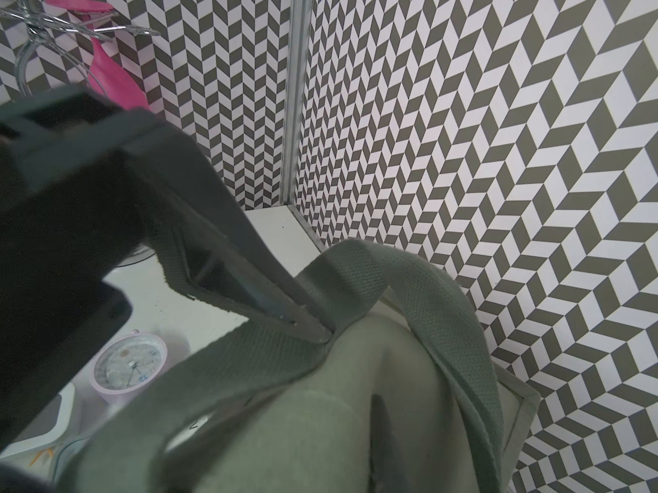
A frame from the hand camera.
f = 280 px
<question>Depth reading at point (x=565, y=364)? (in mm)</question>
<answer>333</answer>
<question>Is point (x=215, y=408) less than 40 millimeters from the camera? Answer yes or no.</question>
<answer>No</answer>
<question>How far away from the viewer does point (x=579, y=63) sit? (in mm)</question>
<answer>258</answer>
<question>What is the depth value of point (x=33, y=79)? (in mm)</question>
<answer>461</answer>
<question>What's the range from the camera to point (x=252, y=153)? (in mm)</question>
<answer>754</answer>
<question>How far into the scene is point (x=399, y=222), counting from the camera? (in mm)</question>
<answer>510</answer>
